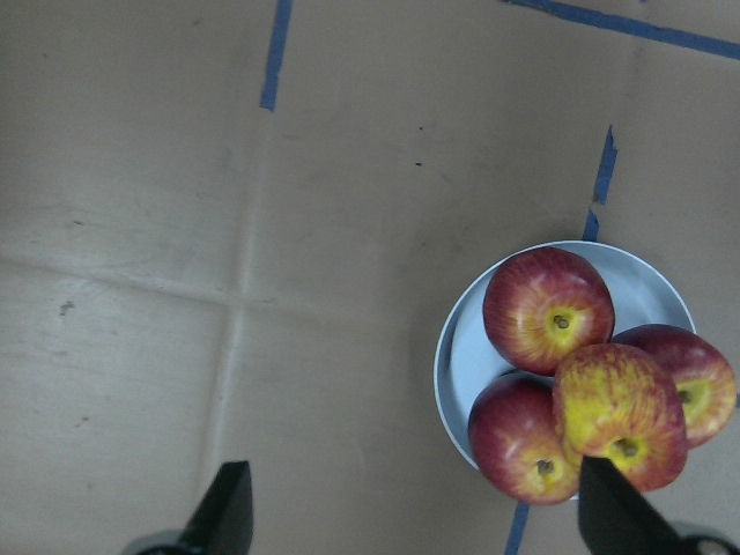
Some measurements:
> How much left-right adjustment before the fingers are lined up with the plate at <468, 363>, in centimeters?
right by 5.3cm
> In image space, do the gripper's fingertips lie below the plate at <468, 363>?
yes
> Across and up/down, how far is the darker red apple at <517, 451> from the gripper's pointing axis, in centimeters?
right by 7.3cm, down by 6.1cm
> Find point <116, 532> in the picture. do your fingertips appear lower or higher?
higher
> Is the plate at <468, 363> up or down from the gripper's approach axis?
down
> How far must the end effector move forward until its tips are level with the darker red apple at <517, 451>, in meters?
0.153m
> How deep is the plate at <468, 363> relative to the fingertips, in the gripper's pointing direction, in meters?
0.209m
